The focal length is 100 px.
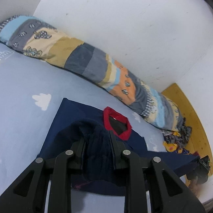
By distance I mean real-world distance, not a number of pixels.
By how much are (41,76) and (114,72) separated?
42.5 centimetres

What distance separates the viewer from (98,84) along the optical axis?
1.846 feet

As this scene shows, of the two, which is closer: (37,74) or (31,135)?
(31,135)

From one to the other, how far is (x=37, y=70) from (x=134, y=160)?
527mm

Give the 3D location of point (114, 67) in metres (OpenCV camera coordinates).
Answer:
(0.056, -0.252, 0.627)

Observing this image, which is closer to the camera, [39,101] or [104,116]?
[39,101]

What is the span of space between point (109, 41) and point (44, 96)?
811 mm

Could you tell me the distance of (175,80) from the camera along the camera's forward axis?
1179 millimetres

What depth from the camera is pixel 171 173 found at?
0.161 ft

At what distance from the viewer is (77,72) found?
49.4 centimetres

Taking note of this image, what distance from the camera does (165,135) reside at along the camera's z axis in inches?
32.09

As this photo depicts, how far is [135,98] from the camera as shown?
0.653 meters

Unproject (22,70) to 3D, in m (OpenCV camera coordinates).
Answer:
(-0.384, -0.168, 0.322)

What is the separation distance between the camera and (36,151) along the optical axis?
213mm

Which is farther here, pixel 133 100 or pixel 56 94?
pixel 133 100

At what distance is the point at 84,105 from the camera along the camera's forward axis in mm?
441

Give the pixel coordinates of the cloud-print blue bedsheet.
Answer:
[7,101]

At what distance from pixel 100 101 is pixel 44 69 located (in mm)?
355
